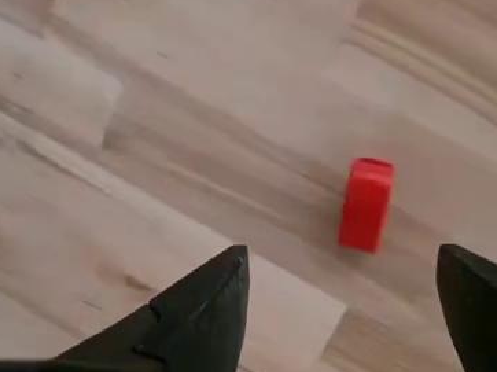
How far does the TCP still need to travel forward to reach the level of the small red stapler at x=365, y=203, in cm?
7.0 centimeters ahead.

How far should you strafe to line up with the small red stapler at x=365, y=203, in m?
Approximately 0.013 meters right.

